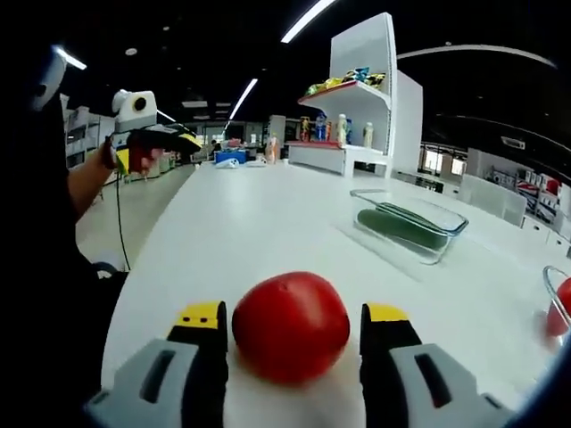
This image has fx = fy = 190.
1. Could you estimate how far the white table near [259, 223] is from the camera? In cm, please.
31.8 centimeters.
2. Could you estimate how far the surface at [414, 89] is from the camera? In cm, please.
239.7 centimeters.
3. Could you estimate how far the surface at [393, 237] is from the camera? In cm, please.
26.4 centimeters.
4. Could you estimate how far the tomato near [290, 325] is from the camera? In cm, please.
6.8 centimeters.
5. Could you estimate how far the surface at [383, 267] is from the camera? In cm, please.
21.2 centimeters.
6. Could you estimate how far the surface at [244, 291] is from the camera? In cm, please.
16.4 centimeters.
